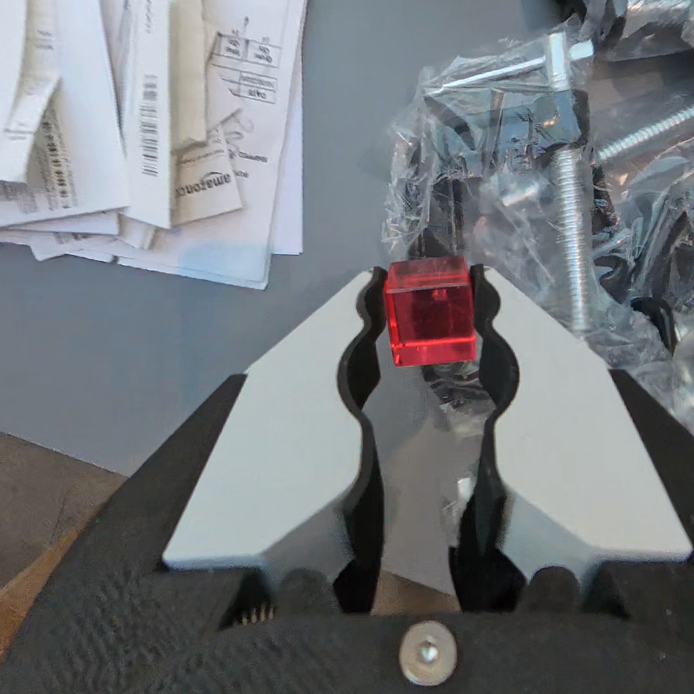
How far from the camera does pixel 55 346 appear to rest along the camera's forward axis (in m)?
0.263

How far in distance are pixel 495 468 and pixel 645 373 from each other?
0.135 meters

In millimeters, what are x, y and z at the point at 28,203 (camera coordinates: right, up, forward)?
(-130, 63, 230)

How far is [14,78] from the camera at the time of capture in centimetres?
20.5

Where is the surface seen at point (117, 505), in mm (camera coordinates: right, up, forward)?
(-31, -22, 79)

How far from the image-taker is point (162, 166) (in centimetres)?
19.8

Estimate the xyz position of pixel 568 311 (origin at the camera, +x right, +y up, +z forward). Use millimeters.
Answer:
(95, 16, 191)

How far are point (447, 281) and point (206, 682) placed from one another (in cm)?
10.0

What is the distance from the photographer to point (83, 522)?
1.380 metres

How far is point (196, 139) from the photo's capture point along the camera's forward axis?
0.712ft

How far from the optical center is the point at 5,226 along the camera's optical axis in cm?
23.6

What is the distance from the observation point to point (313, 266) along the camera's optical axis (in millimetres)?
236

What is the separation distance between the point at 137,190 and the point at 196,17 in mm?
74

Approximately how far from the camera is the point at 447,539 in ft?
0.835

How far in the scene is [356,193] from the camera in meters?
0.225
